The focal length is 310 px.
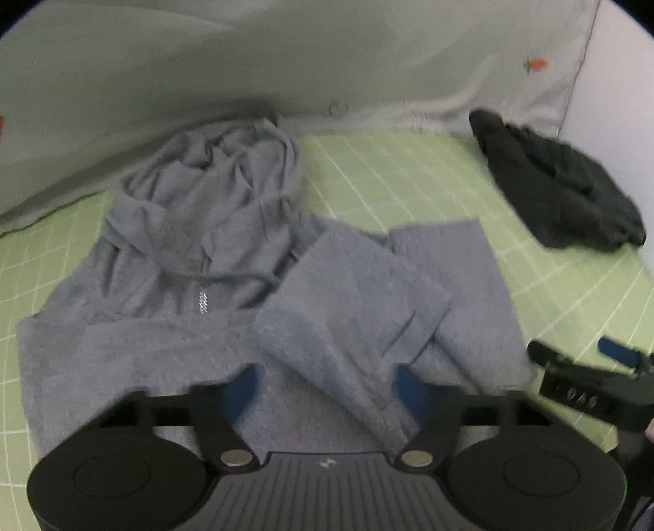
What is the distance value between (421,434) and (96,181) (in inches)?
15.65

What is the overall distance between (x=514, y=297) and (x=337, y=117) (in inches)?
12.74

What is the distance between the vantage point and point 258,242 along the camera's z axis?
218 mm

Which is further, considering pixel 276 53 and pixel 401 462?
pixel 276 53

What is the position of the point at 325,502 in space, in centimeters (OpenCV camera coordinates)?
(0.0, 3.8, 4.7)

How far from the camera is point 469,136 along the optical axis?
0.429 metres

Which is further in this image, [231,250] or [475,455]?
[231,250]

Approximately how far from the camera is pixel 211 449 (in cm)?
6.2

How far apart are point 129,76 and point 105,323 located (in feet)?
0.778

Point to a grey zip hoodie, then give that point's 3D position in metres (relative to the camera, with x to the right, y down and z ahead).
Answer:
(171,294), at (-0.112, -0.002, 0.200)

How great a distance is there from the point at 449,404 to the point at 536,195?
346 millimetres

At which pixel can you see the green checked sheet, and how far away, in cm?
[408,176], 32.9 cm

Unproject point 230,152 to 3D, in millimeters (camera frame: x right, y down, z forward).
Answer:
(-99, -149, 278)

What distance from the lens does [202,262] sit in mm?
210

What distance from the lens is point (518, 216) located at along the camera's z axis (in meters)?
0.325

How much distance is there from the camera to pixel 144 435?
0.061m

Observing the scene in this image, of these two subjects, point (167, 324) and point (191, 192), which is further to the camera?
point (191, 192)

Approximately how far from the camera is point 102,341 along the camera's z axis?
176mm

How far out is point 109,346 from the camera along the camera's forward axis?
0.176m
